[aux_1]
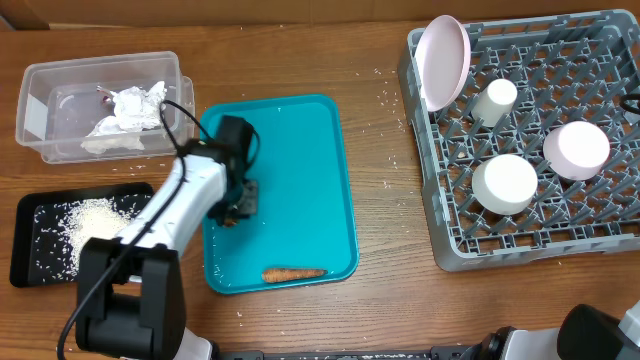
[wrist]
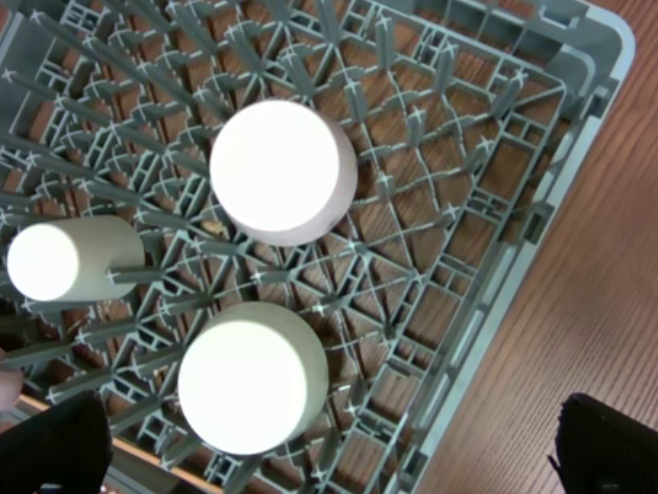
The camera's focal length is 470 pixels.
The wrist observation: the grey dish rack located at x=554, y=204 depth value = 31.6 cm
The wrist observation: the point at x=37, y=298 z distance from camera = 34.6 cm
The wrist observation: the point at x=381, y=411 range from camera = 41.4 cm
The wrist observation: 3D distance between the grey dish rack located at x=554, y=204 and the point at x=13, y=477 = 32.3 cm
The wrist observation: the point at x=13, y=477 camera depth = 6.8 cm
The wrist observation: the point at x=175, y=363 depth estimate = 43.7 cm
